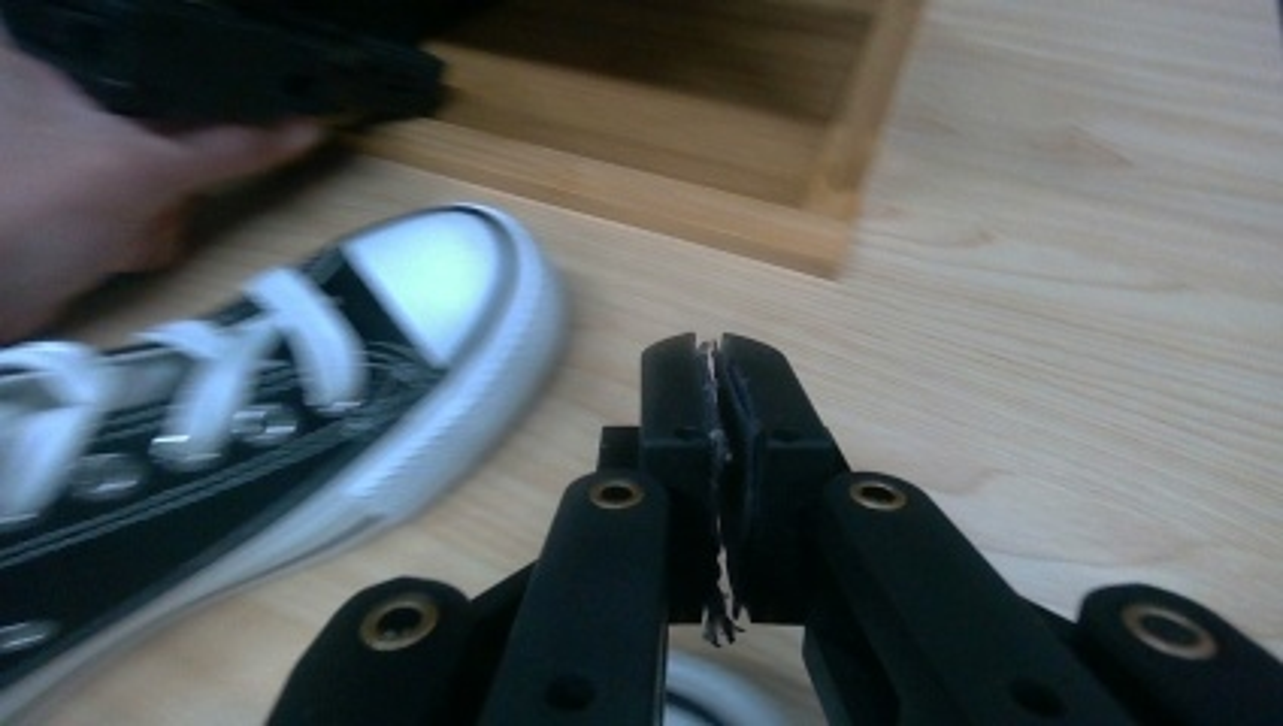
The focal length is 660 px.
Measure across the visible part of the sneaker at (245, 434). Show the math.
Real size ≈ 6.7 cm
Endpoints: (188, 321), (309, 559)
Size in the image = √((309 - 188)² + (559 - 321)²) = 267 px
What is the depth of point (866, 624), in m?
0.061
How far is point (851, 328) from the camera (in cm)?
22.3
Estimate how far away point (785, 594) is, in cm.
8.2
